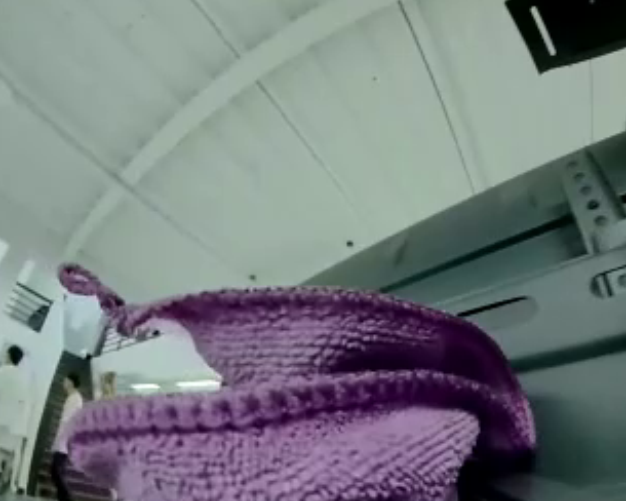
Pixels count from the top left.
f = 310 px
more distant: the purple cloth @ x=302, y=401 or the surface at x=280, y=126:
The surface at x=280, y=126.
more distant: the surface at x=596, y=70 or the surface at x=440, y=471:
The surface at x=596, y=70.
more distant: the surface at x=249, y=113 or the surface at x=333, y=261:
The surface at x=333, y=261.
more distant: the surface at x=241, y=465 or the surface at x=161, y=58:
The surface at x=161, y=58.
